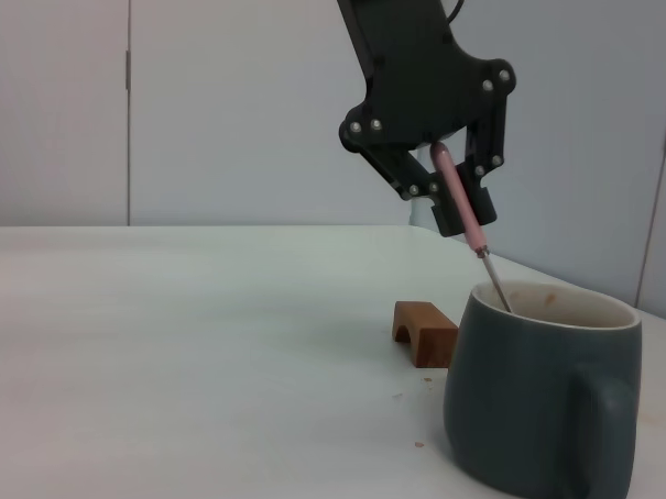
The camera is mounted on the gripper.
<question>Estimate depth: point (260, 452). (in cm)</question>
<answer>33.5 centimetres</answer>
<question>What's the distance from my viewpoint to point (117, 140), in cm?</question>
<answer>81.0 centimetres</answer>
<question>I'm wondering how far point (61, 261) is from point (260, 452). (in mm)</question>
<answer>394 millimetres</answer>
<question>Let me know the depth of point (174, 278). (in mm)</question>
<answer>620 millimetres</answer>
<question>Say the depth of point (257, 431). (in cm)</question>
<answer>35.5 centimetres</answer>
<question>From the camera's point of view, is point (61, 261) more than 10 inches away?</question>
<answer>Yes</answer>
